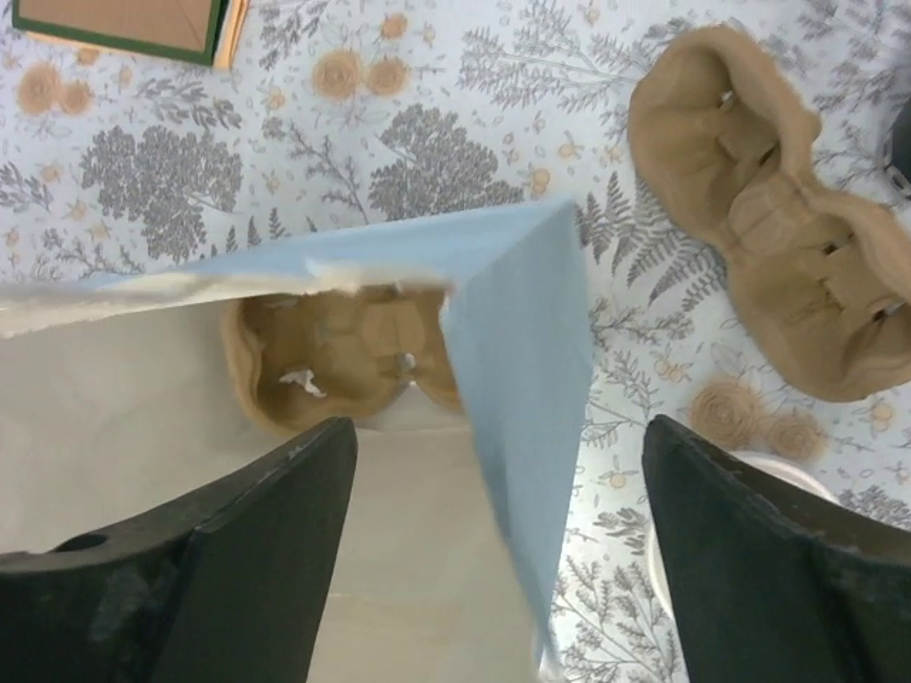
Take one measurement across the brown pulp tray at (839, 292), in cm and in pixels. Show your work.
True span ≈ 21.5 cm
Opposite edges: (655, 64), (906, 381)
Span in pixels = √((906 − 655)² + (381 − 64)²) = 404 px
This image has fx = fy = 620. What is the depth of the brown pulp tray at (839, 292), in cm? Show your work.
Depth = focal length × true span ÷ span in pixels = 620 × 21.5 ÷ 404 = 33.0 cm
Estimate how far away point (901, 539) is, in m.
0.074
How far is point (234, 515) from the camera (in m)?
0.086
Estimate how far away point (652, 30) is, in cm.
40.9
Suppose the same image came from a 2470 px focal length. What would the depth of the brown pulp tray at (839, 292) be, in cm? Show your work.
Depth = focal length × true span ÷ span in pixels = 2470 × 21.5 ÷ 404 = 131.4 cm
